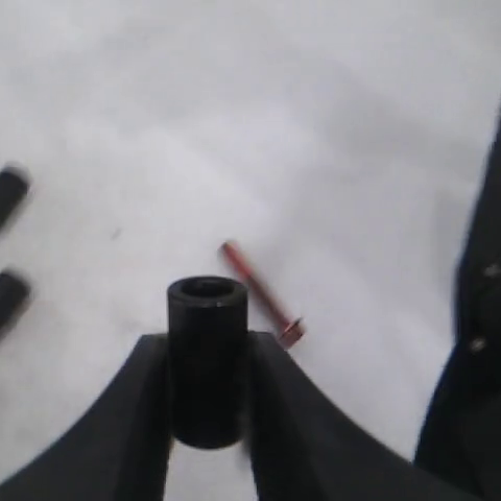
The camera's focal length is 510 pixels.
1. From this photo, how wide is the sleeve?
approximately 0.6 inches
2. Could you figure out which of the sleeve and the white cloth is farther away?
the white cloth
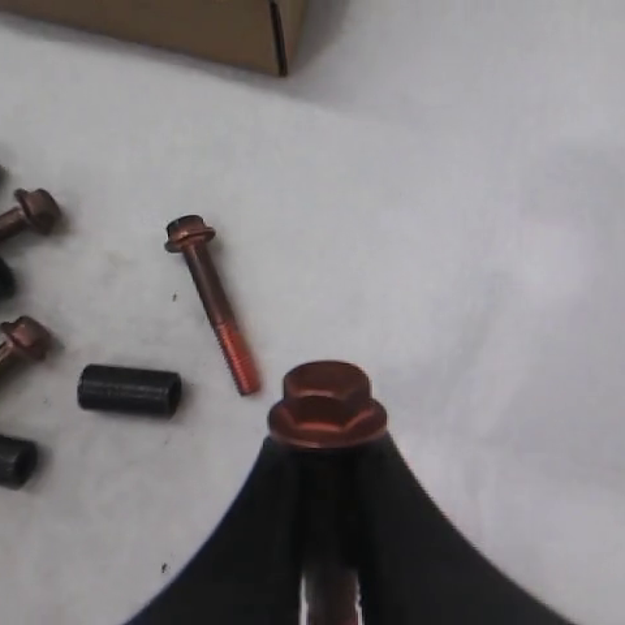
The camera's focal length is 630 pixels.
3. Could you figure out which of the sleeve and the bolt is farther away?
the sleeve
